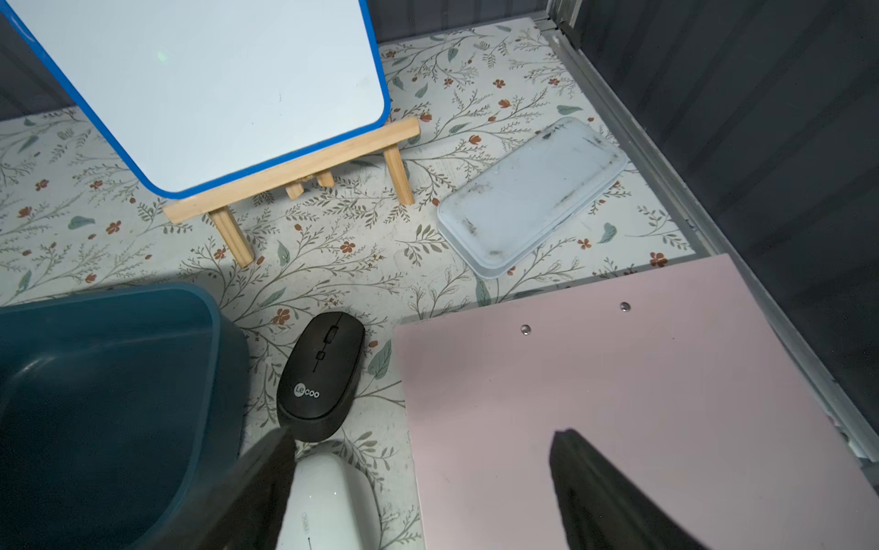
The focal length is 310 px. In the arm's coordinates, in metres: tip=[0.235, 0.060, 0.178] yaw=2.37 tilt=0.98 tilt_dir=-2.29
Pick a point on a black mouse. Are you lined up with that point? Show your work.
Black mouse: at (322, 369)
Going straight down, the gripper lands at: (442, 452)
Offset right in the image ~ -0.096 m
Offset up in the image ~ 0.053 m
Image right, in the arm's axes = (cos(yaw), sin(yaw)) = (cos(2.37), sin(2.37)) = (-0.717, 0.697)
Image up, in the arm's axes = (-sin(yaw), cos(yaw)) = (-0.697, -0.717)
Move = offset right * image right + offset up * image up = -0.096 * (-0.717, 0.697) + 0.053 * (-0.697, -0.717) = (0.032, -0.105) m
New position = tip + move = (0.235, 0.060) + (0.032, -0.105) = (0.267, -0.045) m
Distance to move = sqrt(0.032**2 + (-0.105)**2) = 0.110 m
Lined up (within 0.02 m)? 0.110 >= 0.02, so no
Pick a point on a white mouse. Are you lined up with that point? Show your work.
White mouse: at (331, 516)
Going straight down, the gripper lands at: (442, 452)
Offset right in the image ~ -0.074 m
Offset up in the image ~ -0.036 m
Image right, in the arm's axes = (cos(yaw), sin(yaw)) = (cos(2.37), sin(2.37)) = (-0.717, 0.697)
Image up, in the arm's axes = (-sin(yaw), cos(yaw)) = (-0.697, -0.717)
Move = offset right * image right + offset up * image up = -0.074 * (-0.717, 0.697) + (-0.036) * (-0.697, -0.717) = (0.078, -0.026) m
New position = tip + move = (0.235, 0.060) + (0.078, -0.026) = (0.313, 0.034) m
Distance to move = sqrt(0.078**2 + (-0.026)**2) = 0.082 m
Lined up (within 0.02 m)? 0.082 >= 0.02, so no
